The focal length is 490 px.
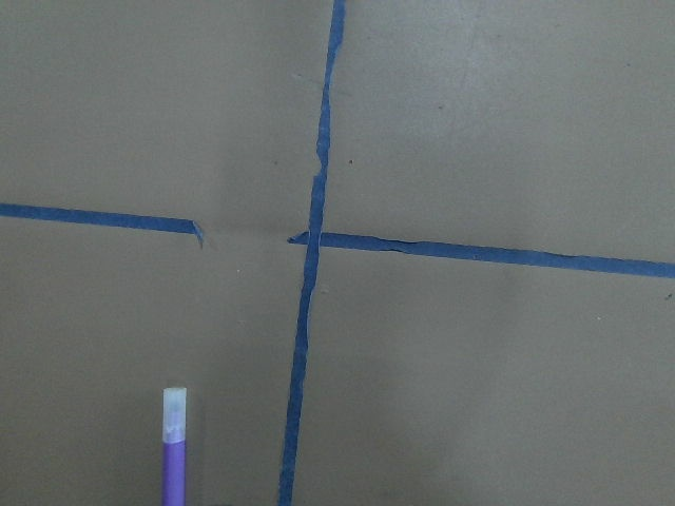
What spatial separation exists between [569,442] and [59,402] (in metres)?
0.364

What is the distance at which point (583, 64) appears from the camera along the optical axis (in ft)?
1.122

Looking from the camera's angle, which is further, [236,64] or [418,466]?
[236,64]

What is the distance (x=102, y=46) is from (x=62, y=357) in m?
0.239

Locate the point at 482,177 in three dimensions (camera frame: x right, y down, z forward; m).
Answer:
(0.101, -0.052, 0.344)

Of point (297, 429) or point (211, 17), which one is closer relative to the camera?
point (297, 429)

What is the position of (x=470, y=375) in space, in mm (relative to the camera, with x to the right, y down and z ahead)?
(91, 86, 336)

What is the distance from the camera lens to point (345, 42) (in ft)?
1.176

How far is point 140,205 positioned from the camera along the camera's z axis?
14.38 inches

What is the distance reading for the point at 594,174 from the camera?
337mm

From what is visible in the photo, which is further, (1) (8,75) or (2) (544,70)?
(1) (8,75)

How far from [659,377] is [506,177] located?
0.552 feet

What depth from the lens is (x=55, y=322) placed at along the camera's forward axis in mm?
366

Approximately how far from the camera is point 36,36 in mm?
382

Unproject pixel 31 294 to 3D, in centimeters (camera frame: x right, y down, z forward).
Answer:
(-23.3, 3.3, 36.9)

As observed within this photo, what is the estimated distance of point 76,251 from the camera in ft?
1.206

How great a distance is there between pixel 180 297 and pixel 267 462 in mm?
133

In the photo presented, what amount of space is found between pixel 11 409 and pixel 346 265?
27.4 centimetres

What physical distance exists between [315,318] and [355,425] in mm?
79

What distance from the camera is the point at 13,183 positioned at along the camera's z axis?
37.6 cm

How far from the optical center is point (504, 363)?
1.098 ft
